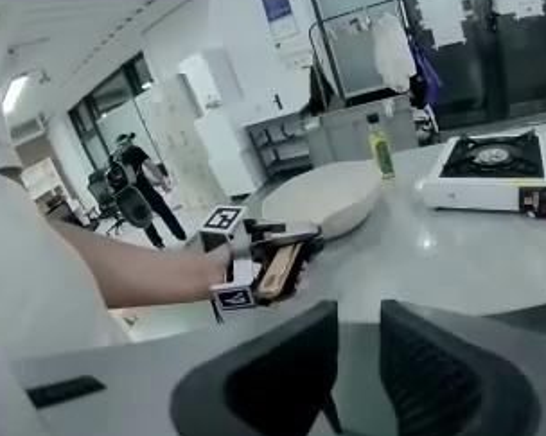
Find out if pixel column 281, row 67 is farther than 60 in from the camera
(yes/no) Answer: yes
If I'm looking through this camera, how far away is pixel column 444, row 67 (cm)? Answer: about 215.4 cm
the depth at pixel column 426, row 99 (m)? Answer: about 2.084 m
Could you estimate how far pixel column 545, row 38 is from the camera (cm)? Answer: about 143.4 cm
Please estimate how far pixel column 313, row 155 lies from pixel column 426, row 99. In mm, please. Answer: about 1280 mm
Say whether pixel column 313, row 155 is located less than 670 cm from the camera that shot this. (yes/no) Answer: yes
